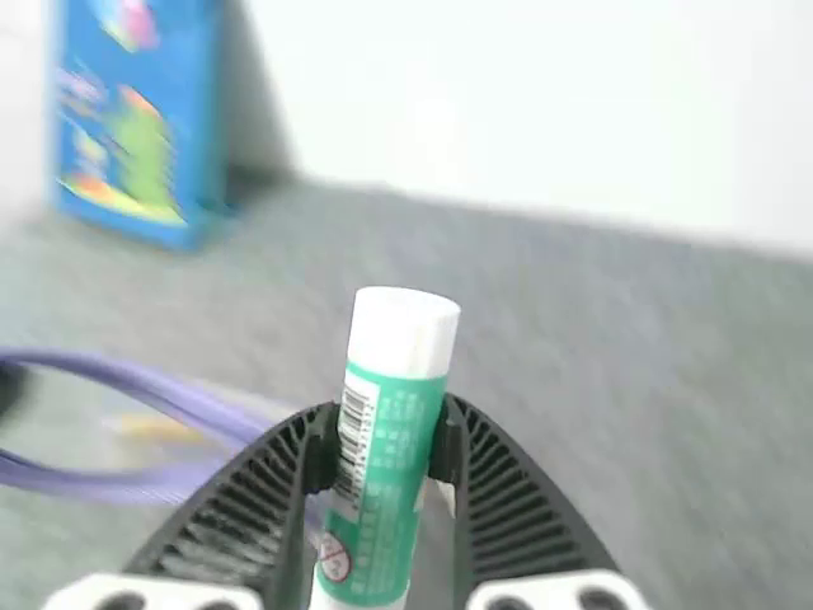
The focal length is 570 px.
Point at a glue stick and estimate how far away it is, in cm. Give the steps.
Location: (395, 381)
Opposite edges: (340, 443), (429, 457)
Size in pixels = √((429 − 340)² + (457 − 443)²) = 90 px
Actual size ≈ 2.0 cm
Depth = focal length × actual size / size in pixels = 570 × 2.0 / 90 = 12.7 cm
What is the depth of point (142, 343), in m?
0.467
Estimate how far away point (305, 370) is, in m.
0.423
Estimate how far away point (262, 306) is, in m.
0.482
